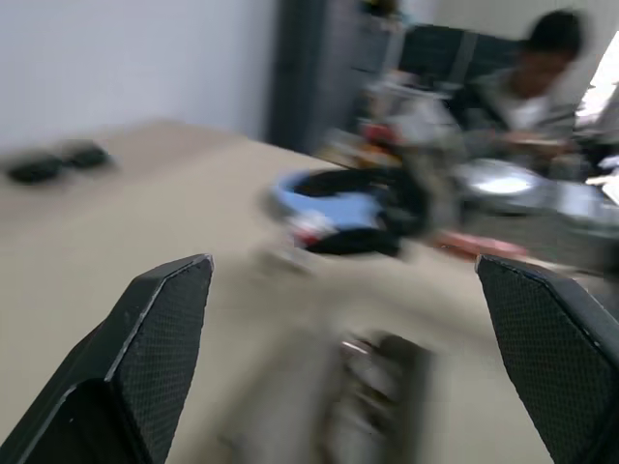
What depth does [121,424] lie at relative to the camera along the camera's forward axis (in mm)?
59

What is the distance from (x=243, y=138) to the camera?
800mm

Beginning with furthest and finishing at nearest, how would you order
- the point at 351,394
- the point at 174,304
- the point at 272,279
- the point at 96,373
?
1. the point at 272,279
2. the point at 351,394
3. the point at 174,304
4. the point at 96,373

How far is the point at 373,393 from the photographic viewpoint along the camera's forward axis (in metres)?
0.259

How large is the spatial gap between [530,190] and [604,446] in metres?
0.269

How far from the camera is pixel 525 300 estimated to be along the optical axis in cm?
8.1

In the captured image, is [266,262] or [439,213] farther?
[266,262]

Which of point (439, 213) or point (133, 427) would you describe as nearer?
point (133, 427)

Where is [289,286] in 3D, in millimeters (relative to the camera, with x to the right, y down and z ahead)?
(-19, 50, 372)

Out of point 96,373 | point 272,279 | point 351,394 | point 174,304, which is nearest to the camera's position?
point 96,373

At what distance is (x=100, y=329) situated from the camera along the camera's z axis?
0.210ft

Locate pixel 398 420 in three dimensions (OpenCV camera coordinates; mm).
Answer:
(57, 119, 243)

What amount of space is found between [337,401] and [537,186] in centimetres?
22.2

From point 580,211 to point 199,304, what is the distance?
0.302 metres

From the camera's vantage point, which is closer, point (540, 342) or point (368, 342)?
point (540, 342)

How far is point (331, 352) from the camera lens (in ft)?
0.983

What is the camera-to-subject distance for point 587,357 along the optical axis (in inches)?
2.43

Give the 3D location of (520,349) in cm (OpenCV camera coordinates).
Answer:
(4.5, 2.5, 8.1)

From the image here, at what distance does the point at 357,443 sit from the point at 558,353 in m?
0.192

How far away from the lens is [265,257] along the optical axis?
40.8cm

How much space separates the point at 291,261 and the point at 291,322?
93 millimetres

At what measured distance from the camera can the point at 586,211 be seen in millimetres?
285

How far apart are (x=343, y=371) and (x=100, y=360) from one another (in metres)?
0.234
